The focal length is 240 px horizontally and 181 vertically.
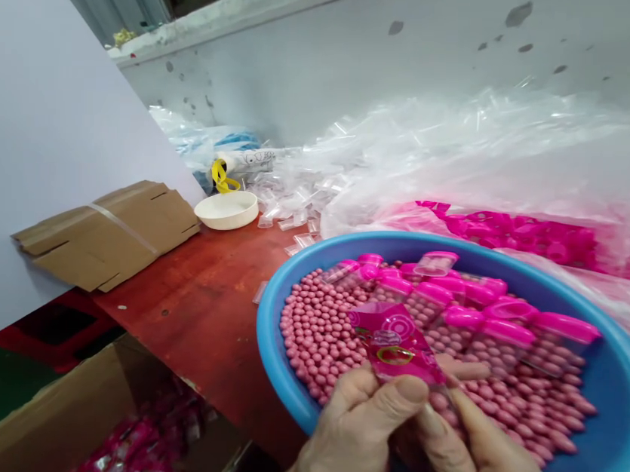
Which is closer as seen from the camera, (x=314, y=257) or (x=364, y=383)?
(x=364, y=383)

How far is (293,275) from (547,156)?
34.5 centimetres

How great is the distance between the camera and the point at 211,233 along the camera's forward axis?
58.7 centimetres

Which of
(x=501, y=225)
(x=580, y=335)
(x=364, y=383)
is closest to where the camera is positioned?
(x=364, y=383)

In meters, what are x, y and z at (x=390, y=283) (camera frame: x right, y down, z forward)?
(0.095, 0.084, 0.334)

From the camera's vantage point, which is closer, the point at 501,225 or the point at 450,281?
the point at 450,281

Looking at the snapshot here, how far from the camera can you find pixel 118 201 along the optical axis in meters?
0.404

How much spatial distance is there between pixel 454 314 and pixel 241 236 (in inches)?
17.46

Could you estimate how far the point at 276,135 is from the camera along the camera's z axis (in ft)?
2.981

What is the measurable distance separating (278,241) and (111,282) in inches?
14.32

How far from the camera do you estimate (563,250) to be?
42.0cm

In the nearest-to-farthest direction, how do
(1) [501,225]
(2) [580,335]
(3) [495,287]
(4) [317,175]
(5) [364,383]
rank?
(5) [364,383] < (2) [580,335] < (3) [495,287] < (1) [501,225] < (4) [317,175]

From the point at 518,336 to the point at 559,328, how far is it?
0.120 ft

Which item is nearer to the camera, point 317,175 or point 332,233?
point 332,233

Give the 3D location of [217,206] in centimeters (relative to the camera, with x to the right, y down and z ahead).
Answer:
(-27.4, -11.1, 63.2)

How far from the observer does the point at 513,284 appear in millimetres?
321

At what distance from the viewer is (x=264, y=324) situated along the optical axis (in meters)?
0.259

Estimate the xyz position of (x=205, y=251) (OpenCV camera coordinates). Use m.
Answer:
(-0.260, 0.050, 0.523)

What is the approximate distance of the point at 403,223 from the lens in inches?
16.08

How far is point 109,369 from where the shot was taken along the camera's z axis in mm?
434

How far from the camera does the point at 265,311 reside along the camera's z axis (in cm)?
27.1

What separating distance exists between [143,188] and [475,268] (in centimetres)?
58.8

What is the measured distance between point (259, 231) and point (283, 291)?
307mm
